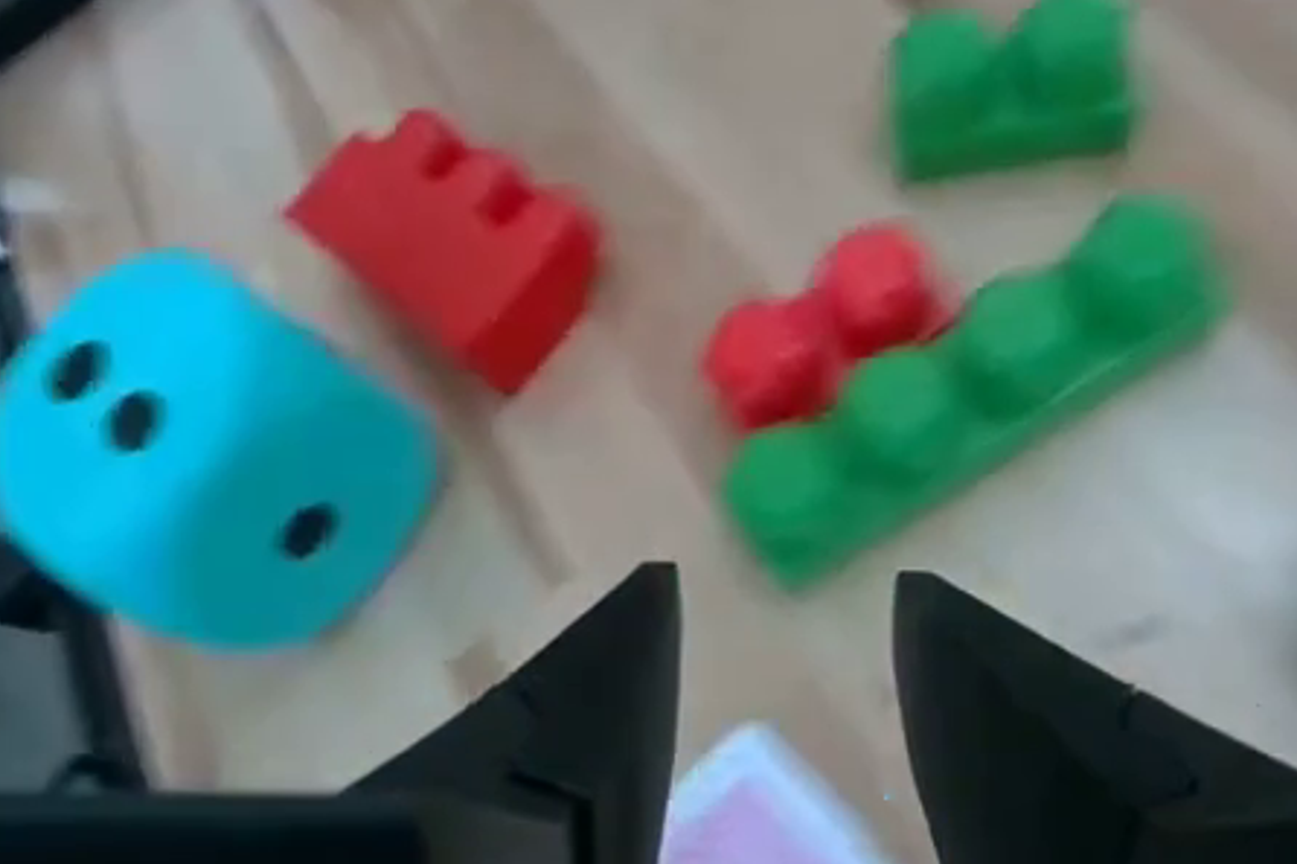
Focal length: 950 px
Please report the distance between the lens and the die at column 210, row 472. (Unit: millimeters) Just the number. 211
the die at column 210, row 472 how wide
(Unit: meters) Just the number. 0.105
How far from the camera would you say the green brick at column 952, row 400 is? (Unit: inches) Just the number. 8.3
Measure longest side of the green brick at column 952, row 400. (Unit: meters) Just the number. 0.121
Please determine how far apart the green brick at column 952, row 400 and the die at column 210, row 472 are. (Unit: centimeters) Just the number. 16.7
